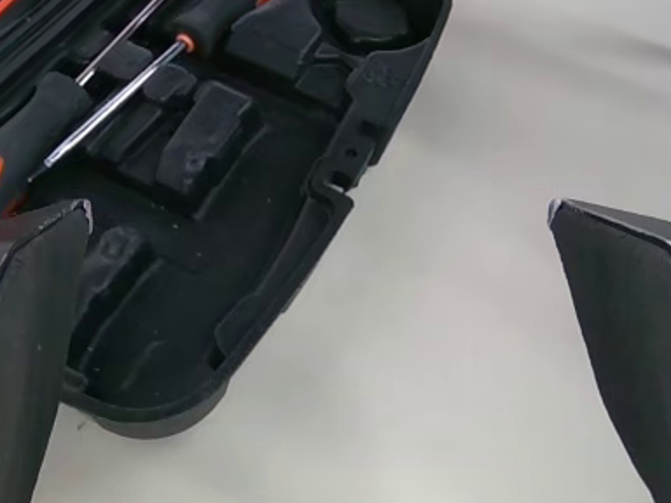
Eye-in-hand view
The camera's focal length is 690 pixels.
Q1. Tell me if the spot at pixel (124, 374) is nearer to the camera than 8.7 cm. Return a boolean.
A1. false

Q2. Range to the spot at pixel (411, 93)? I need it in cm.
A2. 27.1

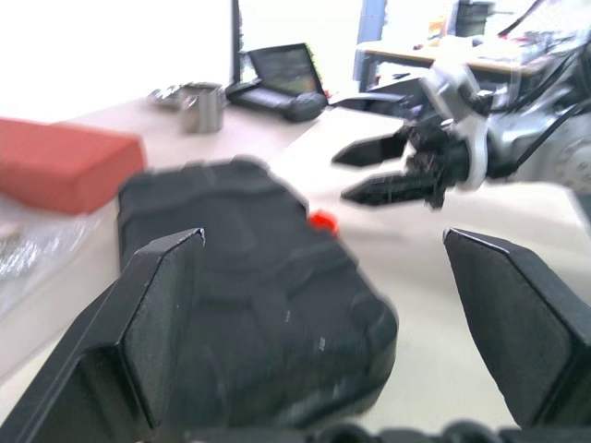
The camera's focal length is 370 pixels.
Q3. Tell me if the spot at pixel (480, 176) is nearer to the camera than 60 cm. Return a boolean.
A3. true

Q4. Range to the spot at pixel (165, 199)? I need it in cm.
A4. 29.4

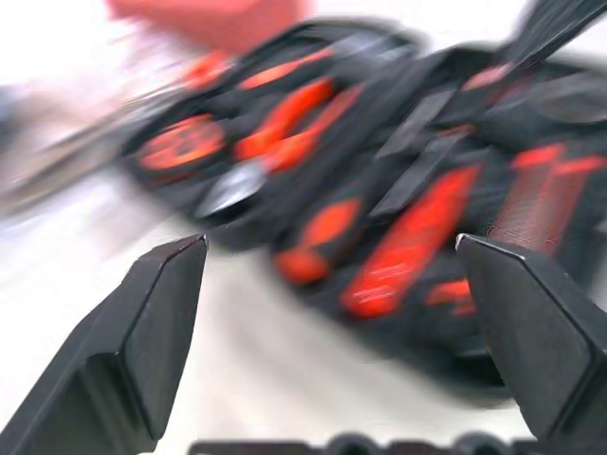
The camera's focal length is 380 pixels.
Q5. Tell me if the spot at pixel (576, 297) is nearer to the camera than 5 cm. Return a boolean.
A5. false

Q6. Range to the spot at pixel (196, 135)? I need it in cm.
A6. 25.5

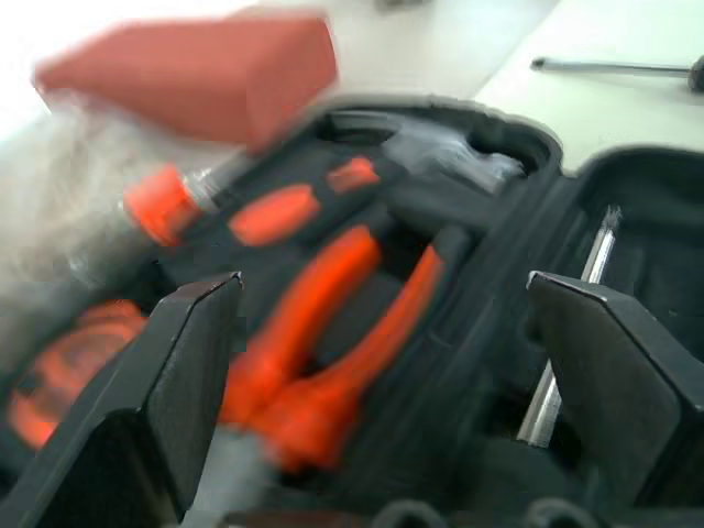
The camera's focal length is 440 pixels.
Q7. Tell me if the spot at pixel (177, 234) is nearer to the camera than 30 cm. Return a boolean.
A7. true

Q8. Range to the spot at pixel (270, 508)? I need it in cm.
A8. 10.6

